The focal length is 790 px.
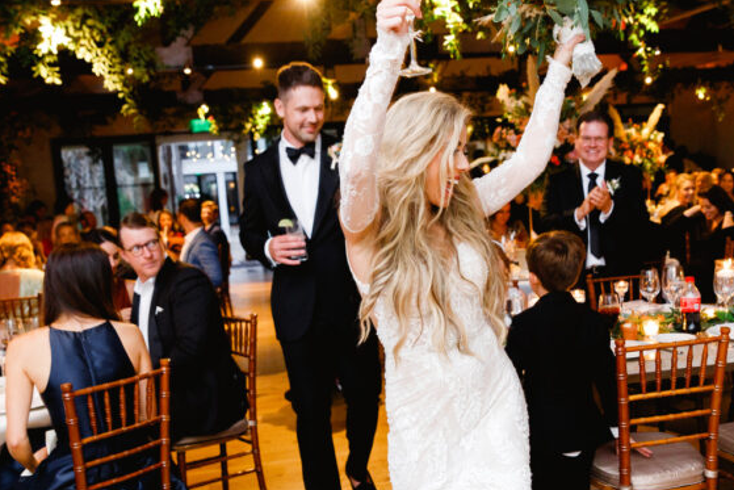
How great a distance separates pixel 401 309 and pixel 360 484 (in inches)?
67.7

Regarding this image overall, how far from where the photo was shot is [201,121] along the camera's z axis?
15182mm

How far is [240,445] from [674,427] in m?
2.56

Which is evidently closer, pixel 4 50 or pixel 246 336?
pixel 246 336

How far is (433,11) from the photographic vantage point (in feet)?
20.4

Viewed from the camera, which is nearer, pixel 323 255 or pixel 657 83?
pixel 323 255

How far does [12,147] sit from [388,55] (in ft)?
39.7

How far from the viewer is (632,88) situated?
441 inches

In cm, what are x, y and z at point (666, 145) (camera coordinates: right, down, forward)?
(604, -199, 1600)

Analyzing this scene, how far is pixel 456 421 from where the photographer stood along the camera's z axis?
2.08 meters

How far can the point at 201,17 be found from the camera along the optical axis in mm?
6292

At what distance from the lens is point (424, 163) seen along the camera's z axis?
6.36 feet

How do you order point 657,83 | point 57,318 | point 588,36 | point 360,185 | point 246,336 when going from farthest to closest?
point 657,83
point 246,336
point 57,318
point 588,36
point 360,185

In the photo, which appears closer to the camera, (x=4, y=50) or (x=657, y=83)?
(x=4, y=50)

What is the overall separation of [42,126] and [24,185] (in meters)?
1.19

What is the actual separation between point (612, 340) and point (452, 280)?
1.42 m

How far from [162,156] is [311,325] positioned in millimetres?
13894

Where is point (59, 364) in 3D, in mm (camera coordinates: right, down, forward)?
(-1016, 399, 2649)

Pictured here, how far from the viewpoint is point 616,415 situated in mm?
2812

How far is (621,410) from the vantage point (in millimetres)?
2480

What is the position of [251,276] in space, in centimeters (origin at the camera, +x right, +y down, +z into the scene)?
(-215, 61, 1500)

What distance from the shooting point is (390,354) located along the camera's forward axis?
2.13m

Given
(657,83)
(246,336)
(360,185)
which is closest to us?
(360,185)
